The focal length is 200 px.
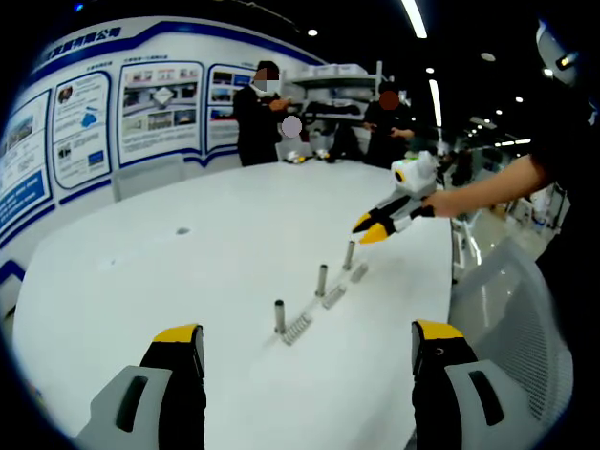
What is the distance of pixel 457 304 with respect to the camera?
285 millimetres

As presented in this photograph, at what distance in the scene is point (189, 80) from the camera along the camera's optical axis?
1501 millimetres

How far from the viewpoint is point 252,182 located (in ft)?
2.966

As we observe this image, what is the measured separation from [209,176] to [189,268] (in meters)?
0.811

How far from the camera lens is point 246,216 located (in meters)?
0.564

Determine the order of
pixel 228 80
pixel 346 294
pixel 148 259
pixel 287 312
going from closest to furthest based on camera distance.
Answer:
pixel 287 312 < pixel 346 294 < pixel 148 259 < pixel 228 80

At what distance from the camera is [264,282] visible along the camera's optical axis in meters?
0.332

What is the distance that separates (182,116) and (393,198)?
2.198 m

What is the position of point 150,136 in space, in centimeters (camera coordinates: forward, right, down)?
(145.1, -147.3, -88.7)

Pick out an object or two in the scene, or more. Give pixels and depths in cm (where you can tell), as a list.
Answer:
- mesh chair (509, 312)
- table (246, 226): 50.9 cm
- pins (321, 280): 29.5 cm

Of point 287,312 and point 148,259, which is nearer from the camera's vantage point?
point 287,312

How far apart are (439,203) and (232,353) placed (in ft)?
1.341

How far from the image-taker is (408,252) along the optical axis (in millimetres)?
435

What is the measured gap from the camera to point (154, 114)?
54.43 inches

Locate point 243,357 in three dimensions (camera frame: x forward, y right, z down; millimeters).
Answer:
(203, -71, 162)

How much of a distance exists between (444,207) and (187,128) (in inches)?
90.54

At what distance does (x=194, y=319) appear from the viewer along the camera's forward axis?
244mm

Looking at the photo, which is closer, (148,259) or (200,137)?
(148,259)
